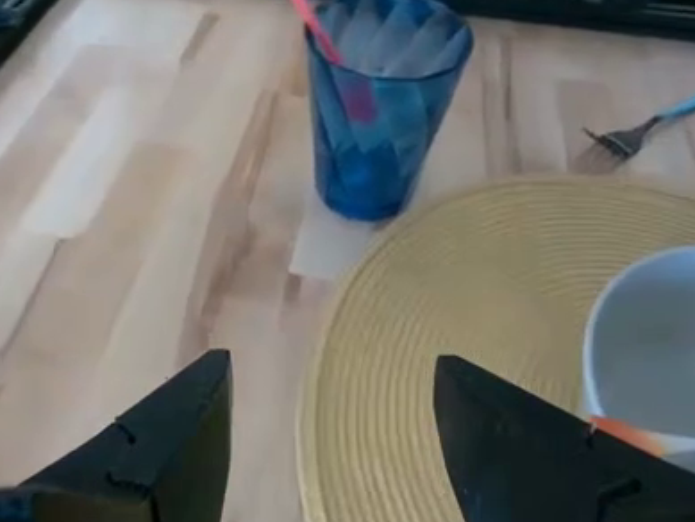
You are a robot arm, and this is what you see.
My fingers reach the cup seen at (402, 38) once I move 2 in right, 3 in up and 10 in forward.
